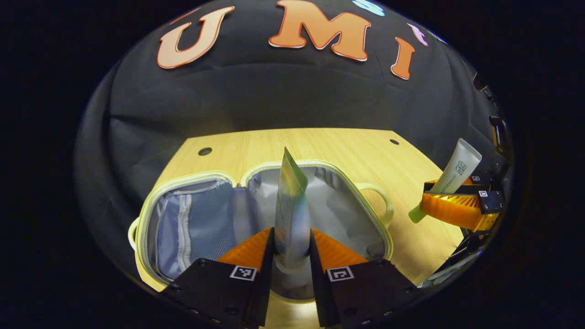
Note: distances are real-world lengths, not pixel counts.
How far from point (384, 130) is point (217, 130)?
90.6 cm

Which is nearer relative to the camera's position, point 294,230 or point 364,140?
point 294,230

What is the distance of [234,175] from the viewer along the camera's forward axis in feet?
1.273

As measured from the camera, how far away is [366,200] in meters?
0.238

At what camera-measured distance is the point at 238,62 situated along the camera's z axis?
13.33 inches

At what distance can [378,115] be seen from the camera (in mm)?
631

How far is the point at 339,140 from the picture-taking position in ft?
1.927

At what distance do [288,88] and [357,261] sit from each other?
1.845 ft

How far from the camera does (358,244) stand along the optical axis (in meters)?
0.209

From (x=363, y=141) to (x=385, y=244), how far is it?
21.32 inches

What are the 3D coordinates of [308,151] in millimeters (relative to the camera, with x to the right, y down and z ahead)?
(57, -56, 503)

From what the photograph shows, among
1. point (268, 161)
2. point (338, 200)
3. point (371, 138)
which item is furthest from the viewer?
point (371, 138)

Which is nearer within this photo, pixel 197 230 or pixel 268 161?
pixel 197 230

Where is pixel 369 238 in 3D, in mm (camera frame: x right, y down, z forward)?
(135, 145, 200)

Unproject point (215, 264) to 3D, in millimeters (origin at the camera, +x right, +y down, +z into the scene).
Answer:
(-49, 71, 61)

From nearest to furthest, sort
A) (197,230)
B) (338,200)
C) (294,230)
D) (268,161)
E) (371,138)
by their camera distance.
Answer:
(294,230) < (197,230) < (338,200) < (268,161) < (371,138)

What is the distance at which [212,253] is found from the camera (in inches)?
6.65

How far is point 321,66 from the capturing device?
1.312 ft

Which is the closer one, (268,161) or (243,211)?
(243,211)

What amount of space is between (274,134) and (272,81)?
10.00 inches

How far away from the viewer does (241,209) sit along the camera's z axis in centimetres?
22.9

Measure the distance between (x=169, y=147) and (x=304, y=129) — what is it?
67.9 centimetres

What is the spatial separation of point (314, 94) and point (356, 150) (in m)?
0.300
